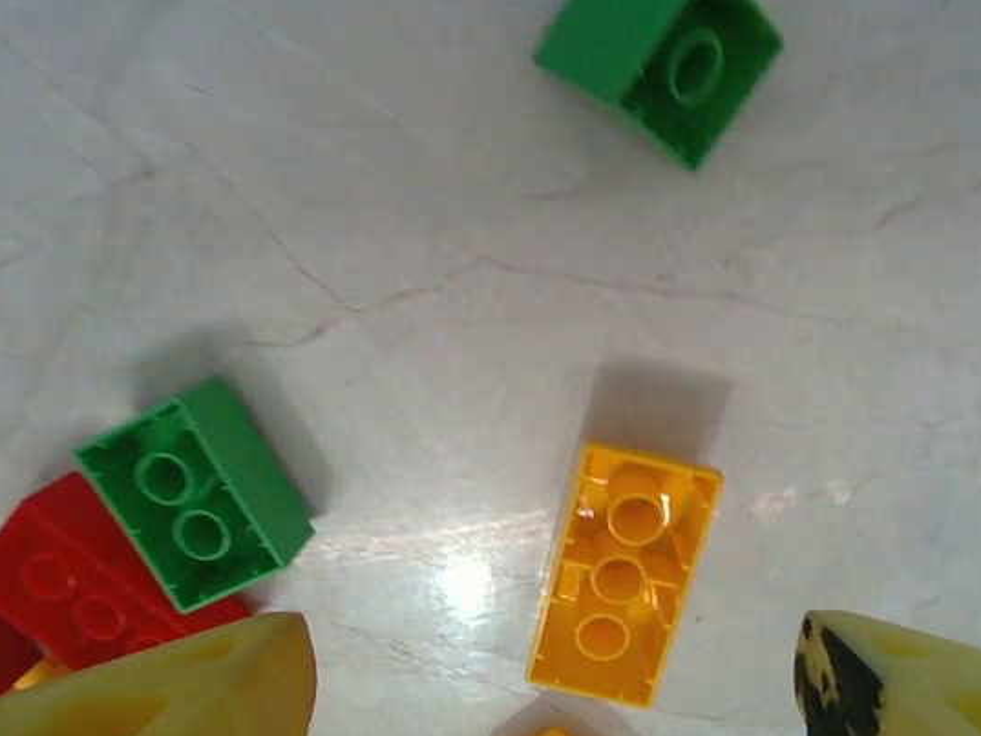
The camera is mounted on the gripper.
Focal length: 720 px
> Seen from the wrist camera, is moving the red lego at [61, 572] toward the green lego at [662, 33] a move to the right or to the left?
Right.
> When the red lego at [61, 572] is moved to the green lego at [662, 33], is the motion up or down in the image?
Up.
